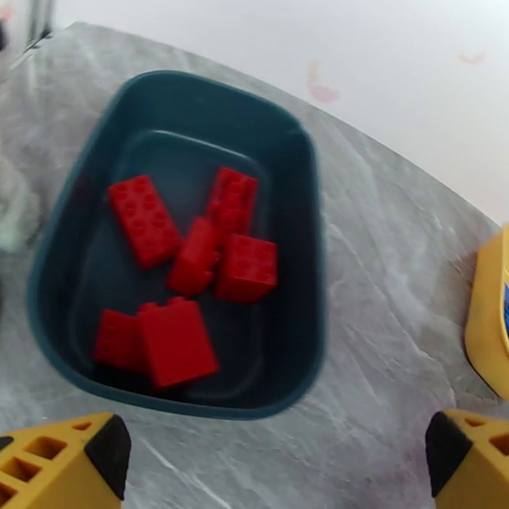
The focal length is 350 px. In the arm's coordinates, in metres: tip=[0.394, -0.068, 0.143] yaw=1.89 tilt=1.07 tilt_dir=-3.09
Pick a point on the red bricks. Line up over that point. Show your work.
Red bricks: at (246, 266)
Spot straight below the gripper: (187, 437)
Error right in the image ≈ 0.020 m
Error up in the image ≈ 0.108 m
Image right, in the arm's axes = (cos(yaw), sin(yaw)) = (cos(1.89), sin(1.89)) = (-0.314, 0.949)
Image up, in the arm's axes = (-sin(yaw), cos(yaw)) = (-0.949, -0.314)
Move = error right × image right + error up × image up = 0.020 × (-0.314, 0.949) + 0.108 × (-0.949, -0.314) = (-0.109, -0.015) m
Target = tip + move = (0.394, -0.068) + (-0.109, -0.015) = (0.285, -0.083) m
Distance to move = √((-0.109)² + (-0.015)²) = 0.110 m
Already lined up (within 0.02 m)? 0.110 ≥ 0.02, so no
